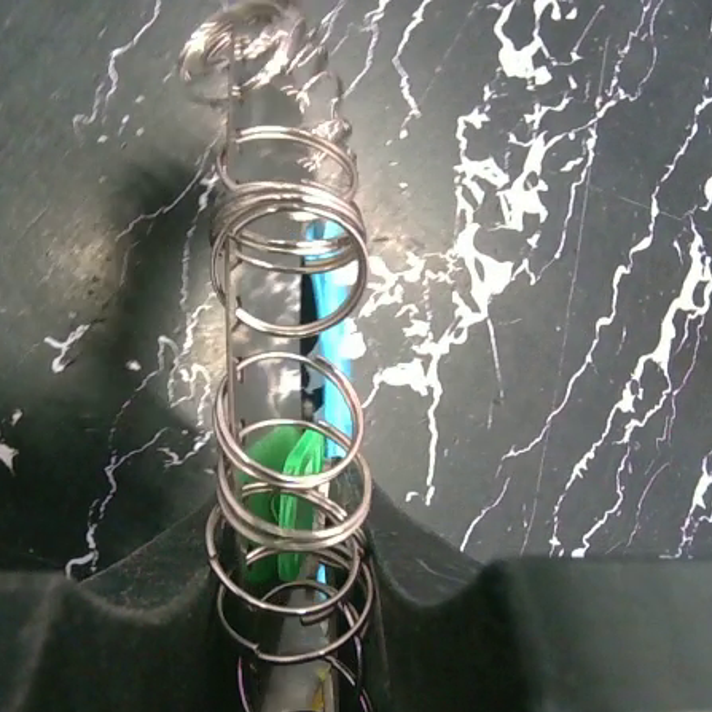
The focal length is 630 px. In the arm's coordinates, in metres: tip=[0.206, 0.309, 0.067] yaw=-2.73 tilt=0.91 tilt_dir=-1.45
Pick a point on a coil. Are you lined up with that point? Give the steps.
Coil: at (265, 35)
Going straight down, the gripper lands at: (228, 438)
Offset right in the image ≈ 0.012 m
Offset up in the image ≈ 0.127 m
Image right, in the arm's axes = (cos(yaw), sin(yaw)) = (cos(-2.73), sin(-2.73)) = (-0.916, -0.400)
Image up, in the arm's axes = (-sin(yaw), cos(yaw)) = (0.400, -0.916)
Move = offset right * image right + offset up * image up = 0.012 * (-0.916, -0.400) + 0.127 * (0.400, -0.916) = (0.040, -0.121) m
New position = tip + move = (0.206, 0.309) + (0.040, -0.121) = (0.246, 0.188) m
Length of the move = sqrt(0.040^2 + (-0.121)^2) = 0.127 m
Lined up (within 0.02 m)? 0.127 >= 0.02, so no
